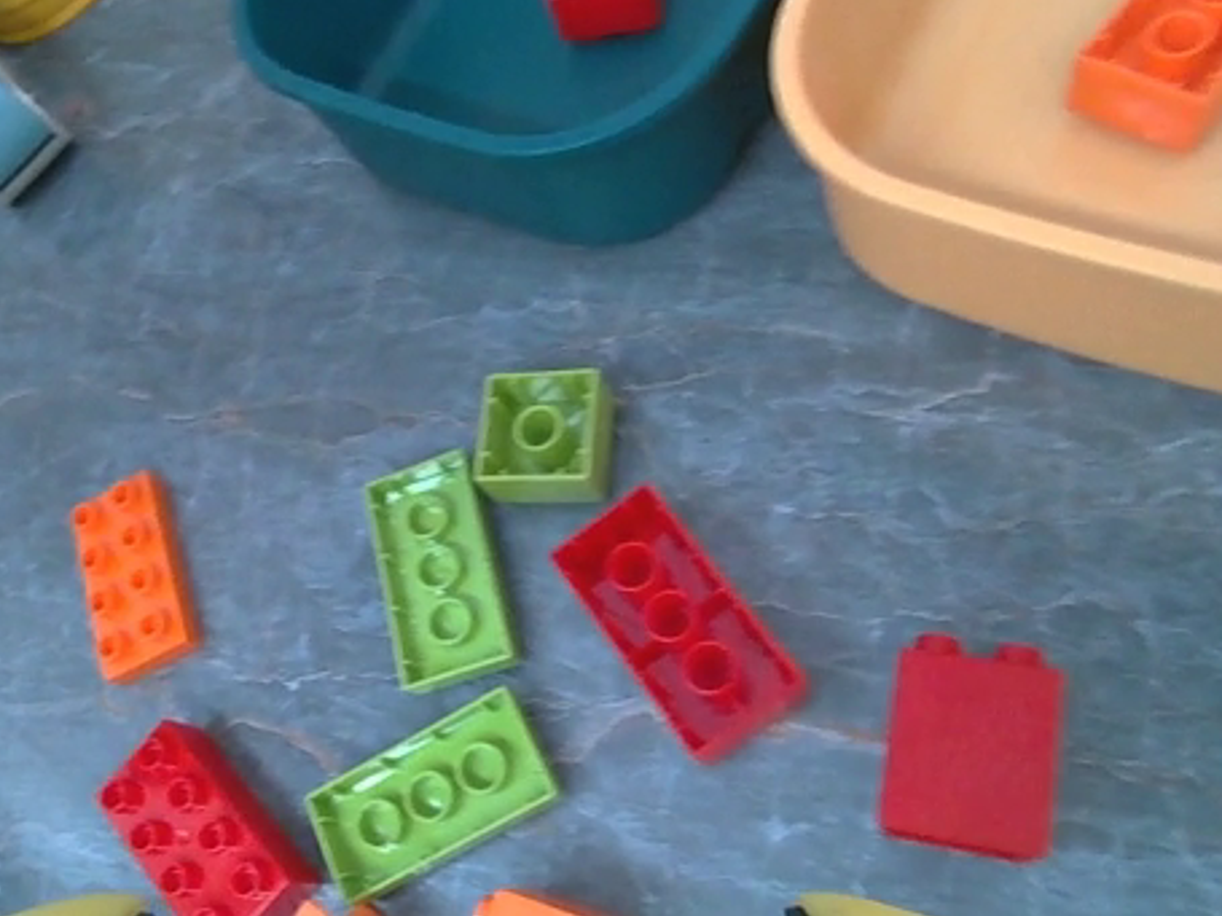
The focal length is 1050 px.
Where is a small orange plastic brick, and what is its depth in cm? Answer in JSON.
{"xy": [1207, 20], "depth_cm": 24.7}
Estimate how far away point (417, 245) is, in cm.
34.6
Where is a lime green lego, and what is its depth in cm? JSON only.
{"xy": [441, 791], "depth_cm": 27.8}
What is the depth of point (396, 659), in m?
0.302
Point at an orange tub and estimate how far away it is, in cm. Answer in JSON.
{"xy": [930, 33], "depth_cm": 29.5}
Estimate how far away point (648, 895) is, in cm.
25.8
